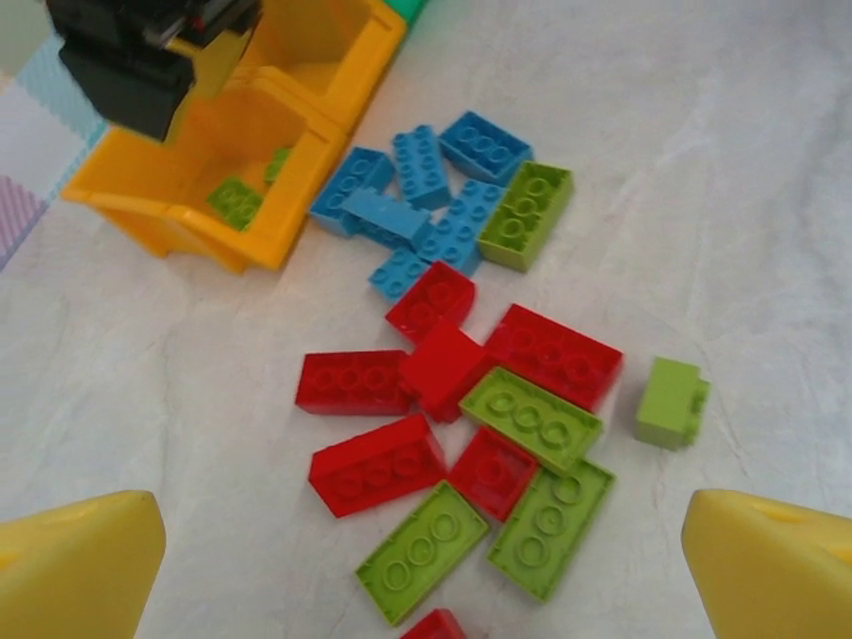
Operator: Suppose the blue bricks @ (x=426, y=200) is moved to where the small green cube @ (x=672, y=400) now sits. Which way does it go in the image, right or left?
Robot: right
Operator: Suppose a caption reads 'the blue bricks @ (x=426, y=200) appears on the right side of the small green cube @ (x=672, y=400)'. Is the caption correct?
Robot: no
